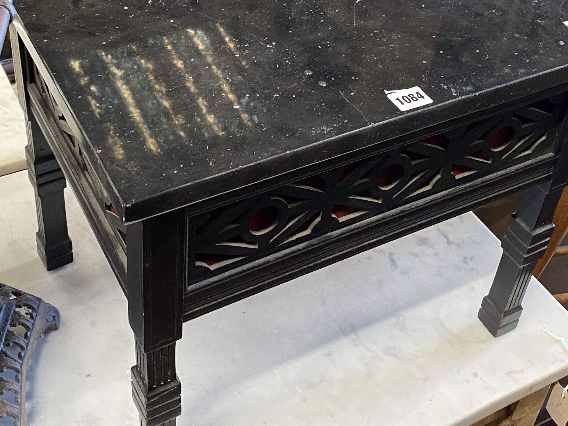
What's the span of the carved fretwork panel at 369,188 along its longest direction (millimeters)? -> 339 millimeters.
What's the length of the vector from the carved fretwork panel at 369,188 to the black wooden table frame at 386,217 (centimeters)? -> 4.5 centimeters.
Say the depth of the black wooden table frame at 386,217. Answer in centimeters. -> 116.1 centimeters.
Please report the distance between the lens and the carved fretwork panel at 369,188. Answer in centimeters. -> 112.8 centimeters.
